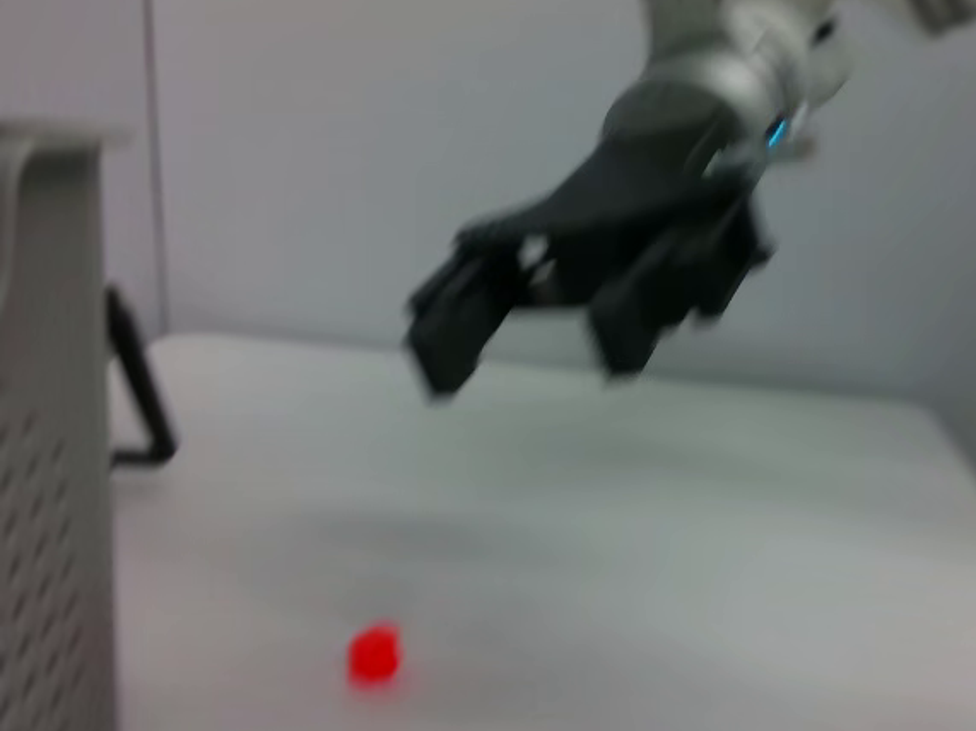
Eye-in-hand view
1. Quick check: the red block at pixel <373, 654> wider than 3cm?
Nope
